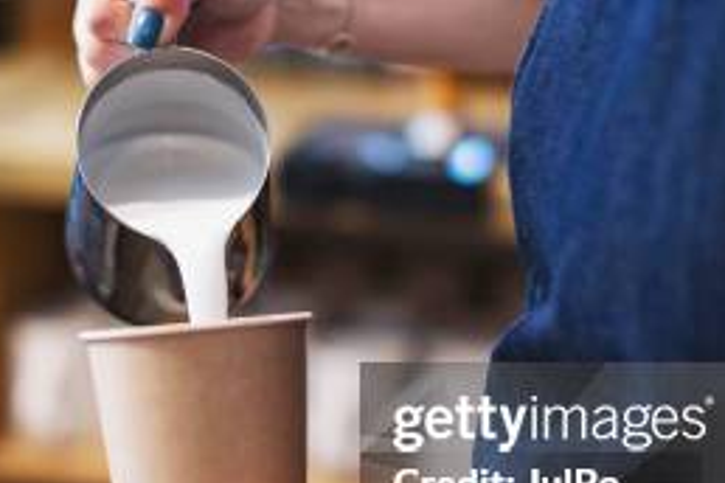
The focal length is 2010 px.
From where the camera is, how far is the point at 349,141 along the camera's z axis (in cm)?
181

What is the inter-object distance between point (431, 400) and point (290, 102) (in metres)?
0.98

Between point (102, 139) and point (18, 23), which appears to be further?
point (18, 23)

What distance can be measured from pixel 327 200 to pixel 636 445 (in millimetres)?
966

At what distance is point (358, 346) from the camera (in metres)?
1.92

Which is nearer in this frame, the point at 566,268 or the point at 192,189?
the point at 566,268

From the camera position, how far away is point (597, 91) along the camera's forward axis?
0.80 metres

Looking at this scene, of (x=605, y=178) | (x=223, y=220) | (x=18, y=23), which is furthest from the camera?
(x=18, y=23)

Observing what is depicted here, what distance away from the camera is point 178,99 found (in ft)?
3.10

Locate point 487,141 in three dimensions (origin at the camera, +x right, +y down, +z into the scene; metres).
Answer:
(0.11, -0.09, 1.82)

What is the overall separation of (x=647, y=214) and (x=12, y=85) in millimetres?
1366

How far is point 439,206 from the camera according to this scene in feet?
5.68

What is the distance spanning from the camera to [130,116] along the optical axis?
37.1 inches

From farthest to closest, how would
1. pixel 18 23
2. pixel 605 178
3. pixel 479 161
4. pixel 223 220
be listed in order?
pixel 18 23, pixel 479 161, pixel 223 220, pixel 605 178

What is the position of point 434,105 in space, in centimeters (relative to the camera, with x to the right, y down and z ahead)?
(7, -13, 187)

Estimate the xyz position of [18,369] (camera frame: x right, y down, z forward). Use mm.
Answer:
(-332, 124, 1926)

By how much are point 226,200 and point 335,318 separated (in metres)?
1.06

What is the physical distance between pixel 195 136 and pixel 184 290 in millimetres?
74

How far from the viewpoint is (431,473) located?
1017 mm

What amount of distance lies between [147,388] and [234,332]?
1.8 inches

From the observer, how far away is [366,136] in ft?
6.01

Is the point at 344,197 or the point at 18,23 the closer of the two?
the point at 344,197

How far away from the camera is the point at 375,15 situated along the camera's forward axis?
1048mm
